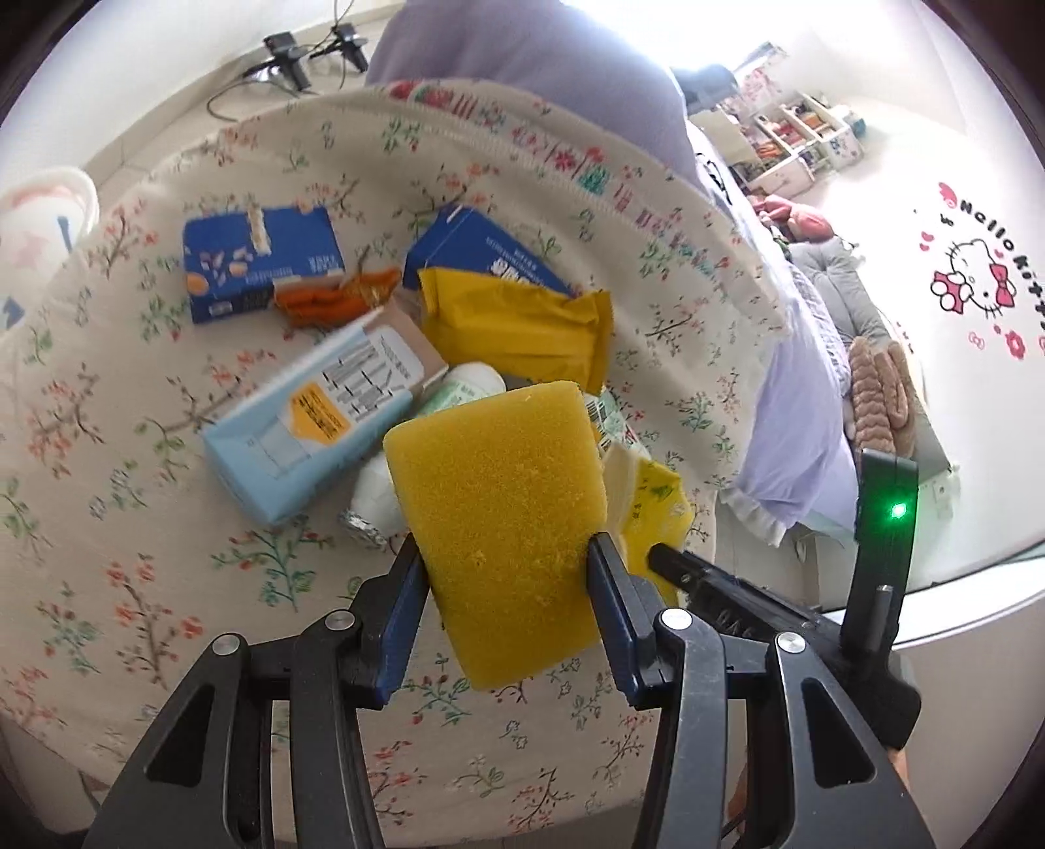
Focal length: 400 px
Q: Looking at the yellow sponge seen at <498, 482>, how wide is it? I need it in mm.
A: around 52 mm
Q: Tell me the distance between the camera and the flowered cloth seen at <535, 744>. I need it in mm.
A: around 208 mm
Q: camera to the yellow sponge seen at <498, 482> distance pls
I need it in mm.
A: around 104 mm
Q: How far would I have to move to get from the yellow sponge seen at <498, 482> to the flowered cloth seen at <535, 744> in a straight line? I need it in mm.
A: around 216 mm
